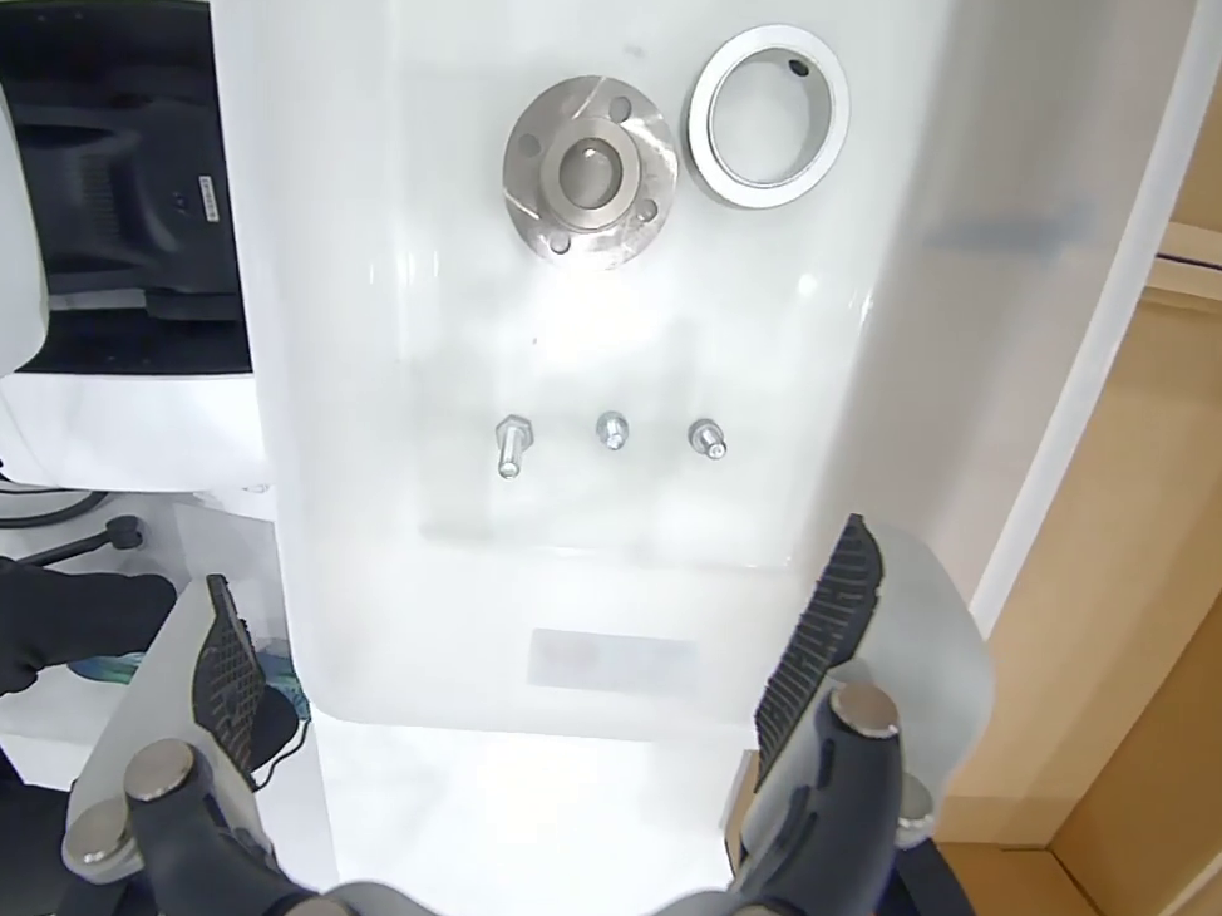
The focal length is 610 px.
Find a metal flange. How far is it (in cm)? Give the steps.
Location: (590, 171)
Endpoints: (503, 172), (676, 172)
Span in pixels = 676 - 503 = 173 px
Actual span: about 5.5 cm
Distance = focal length * actual span / span in pixels = 610 * 5.5 / 173 = 19.4 cm
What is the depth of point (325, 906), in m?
0.06
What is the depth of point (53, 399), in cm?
57.4
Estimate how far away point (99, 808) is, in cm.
7.8
